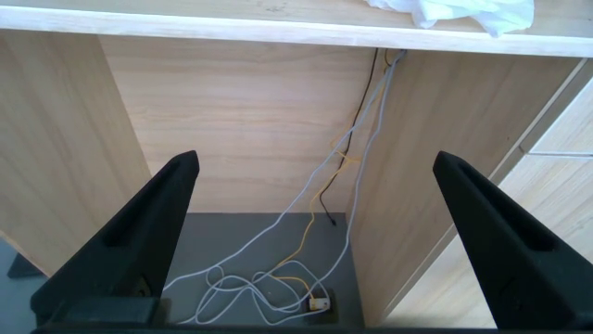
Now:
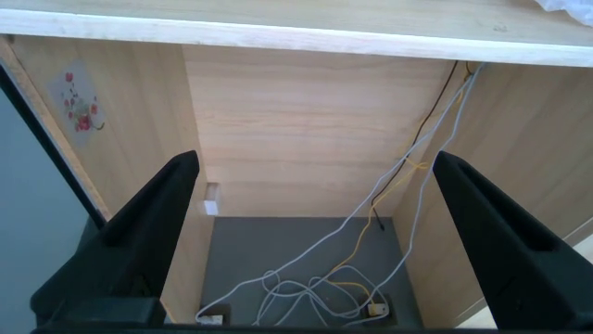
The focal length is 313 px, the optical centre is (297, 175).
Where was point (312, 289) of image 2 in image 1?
[255, 283]
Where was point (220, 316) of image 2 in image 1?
hidden
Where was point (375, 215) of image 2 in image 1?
[324, 211]
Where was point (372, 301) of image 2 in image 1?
[311, 295]
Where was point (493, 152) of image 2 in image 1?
[407, 143]
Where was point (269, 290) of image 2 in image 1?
[211, 285]
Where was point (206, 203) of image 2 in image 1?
hidden
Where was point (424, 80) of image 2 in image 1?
[348, 73]
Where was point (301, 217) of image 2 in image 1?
[253, 213]
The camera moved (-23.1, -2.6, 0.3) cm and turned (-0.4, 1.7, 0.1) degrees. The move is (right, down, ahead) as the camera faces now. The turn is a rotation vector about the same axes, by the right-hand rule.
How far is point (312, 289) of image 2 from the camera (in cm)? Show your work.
In image 1: (255, 283)
Lens distortion: small
Without the rotation = (255, 283) rotated by (0.4, -1.7, -0.1) degrees = (246, 281)
Shift in x = 246 - 312 = -66 px
Pixels from centre = 246 - 297 = -51 px
Depth = (focal length × move right - pixels from centre × move ahead) / shift = (313 × (-23.1) - (-51) × 0.3) / (-66) = (-7230.3 - (-15.3)) / (-66) = -7215 / (-66) = 109.3 cm
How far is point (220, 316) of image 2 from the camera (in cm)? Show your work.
In image 1: hidden, so can't triangulate
Depth ≈ 101.5 cm
